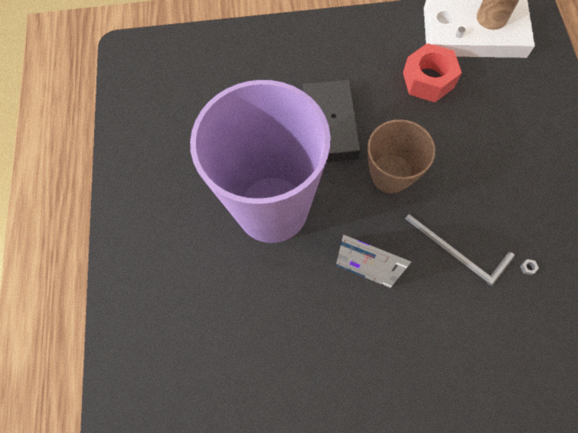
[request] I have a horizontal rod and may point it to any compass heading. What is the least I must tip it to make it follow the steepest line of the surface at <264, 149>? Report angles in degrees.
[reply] 84
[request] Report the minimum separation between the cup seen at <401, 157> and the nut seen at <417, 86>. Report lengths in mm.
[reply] 57
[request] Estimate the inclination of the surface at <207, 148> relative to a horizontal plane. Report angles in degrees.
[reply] 84
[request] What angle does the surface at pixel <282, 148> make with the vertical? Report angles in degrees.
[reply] 6
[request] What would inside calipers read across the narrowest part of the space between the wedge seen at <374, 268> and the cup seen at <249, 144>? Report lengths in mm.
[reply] 30
